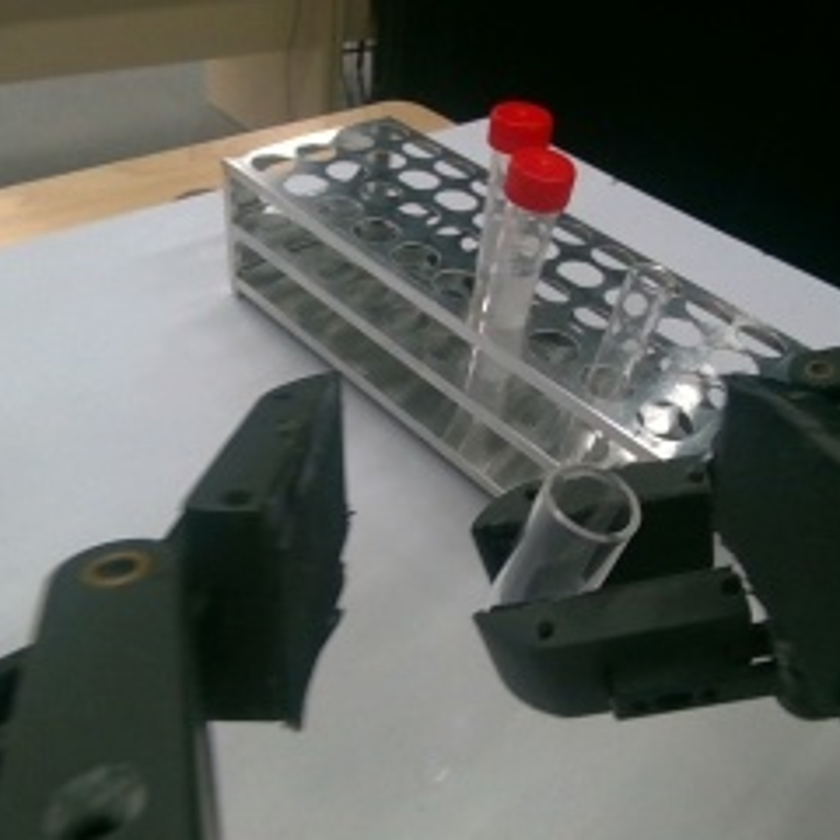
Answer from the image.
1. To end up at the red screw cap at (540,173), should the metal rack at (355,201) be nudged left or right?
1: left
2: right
2
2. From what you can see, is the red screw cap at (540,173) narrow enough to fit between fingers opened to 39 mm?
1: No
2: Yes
2
